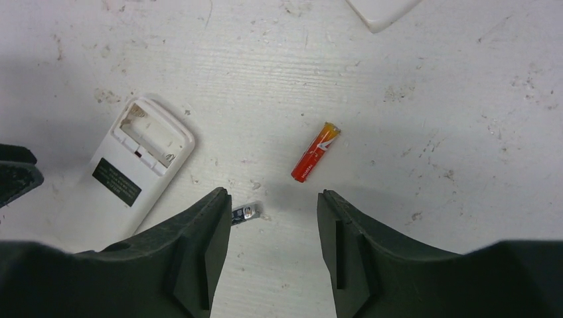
Estimate how far from the lens the spot at pixel (245, 167) is. Give it in millimeters.

204 millimeters, roughly.

What distance is the spot at pixel (14, 83) from the camera at, in millimeters?

It's roughly 225 millimeters from the lens.

How far is the spot at pixel (360, 93) from where the picture was taken, in millimeters?

Depth: 184 millimeters.

How far from the spot at pixel (562, 135) is the spot at pixel (148, 167), in millimeters?

Roughly 260 millimeters.

